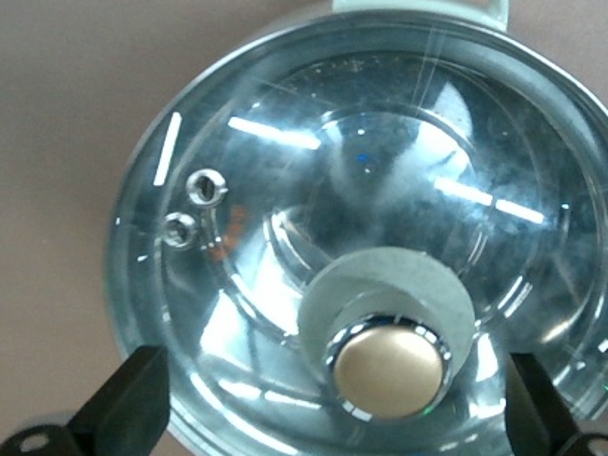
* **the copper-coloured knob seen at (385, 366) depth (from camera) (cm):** 19.2
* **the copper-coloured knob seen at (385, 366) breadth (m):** 0.037
